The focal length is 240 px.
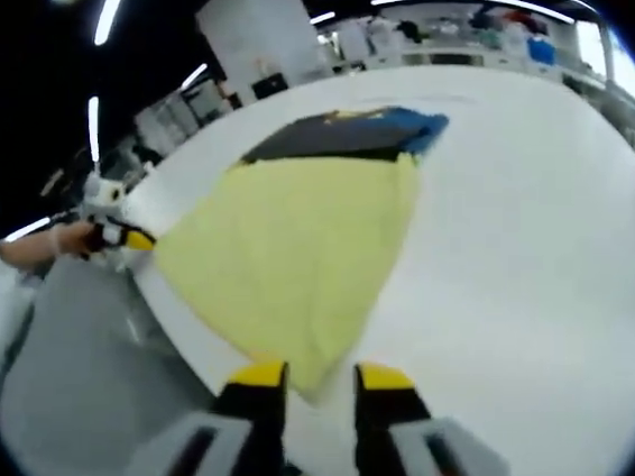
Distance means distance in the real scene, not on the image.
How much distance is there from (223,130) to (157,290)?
2.944 ft

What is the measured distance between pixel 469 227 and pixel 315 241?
0.428 feet

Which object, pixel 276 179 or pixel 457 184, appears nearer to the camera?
pixel 457 184

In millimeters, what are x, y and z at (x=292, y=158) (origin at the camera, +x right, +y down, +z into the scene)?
(-39, -125, 355)

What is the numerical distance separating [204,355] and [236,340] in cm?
3.5

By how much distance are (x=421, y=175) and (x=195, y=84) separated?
625.9cm

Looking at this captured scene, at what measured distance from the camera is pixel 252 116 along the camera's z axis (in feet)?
2.94

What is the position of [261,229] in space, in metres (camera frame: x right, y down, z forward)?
(-0.060, -0.009, 0.249)

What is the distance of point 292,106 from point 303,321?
2.555ft

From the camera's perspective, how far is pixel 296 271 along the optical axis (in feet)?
0.62

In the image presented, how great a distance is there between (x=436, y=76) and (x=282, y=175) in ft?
2.11

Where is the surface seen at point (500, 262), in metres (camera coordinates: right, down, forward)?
(0.128, 0.015, 0.127)

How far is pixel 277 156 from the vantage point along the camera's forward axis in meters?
0.38

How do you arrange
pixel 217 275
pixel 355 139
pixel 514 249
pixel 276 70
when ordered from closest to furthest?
pixel 514 249, pixel 217 275, pixel 355 139, pixel 276 70

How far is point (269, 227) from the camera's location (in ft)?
0.81

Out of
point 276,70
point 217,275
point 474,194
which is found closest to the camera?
point 474,194

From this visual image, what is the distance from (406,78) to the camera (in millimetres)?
603

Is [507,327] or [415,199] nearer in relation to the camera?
[507,327]

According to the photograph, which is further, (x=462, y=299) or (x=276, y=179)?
(x=276, y=179)

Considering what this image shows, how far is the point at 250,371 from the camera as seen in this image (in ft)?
0.29

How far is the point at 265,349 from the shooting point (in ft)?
0.48

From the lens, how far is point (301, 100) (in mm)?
755

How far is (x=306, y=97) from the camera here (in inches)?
30.49
